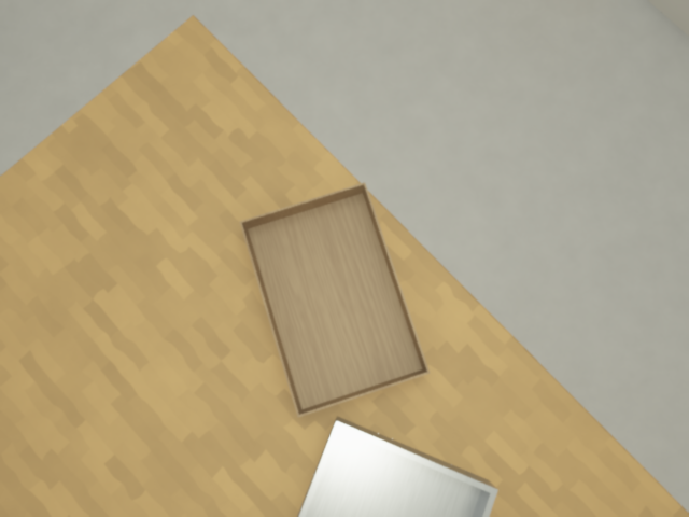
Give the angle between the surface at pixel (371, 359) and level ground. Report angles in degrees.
About 0°
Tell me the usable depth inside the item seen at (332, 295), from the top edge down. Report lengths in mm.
About 32 millimeters
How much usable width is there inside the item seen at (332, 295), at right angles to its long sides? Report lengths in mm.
About 132 millimeters
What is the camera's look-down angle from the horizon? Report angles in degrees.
About 81°
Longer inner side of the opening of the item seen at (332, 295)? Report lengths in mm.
About 200 millimeters
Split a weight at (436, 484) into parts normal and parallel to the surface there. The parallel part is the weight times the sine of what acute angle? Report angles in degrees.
About 0°
